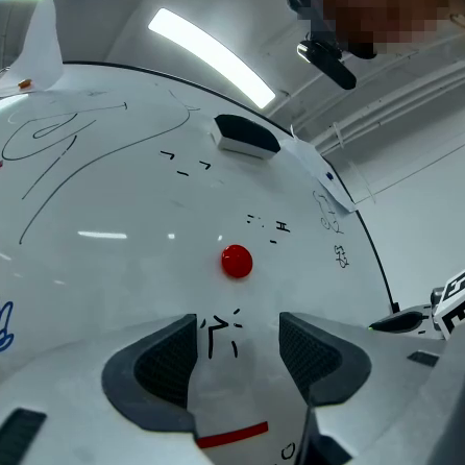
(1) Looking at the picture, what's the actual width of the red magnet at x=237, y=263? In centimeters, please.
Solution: ~2.8 cm
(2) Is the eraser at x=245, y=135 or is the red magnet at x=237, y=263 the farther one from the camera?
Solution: the eraser
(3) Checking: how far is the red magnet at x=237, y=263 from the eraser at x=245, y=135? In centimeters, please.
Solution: ~19.2 cm
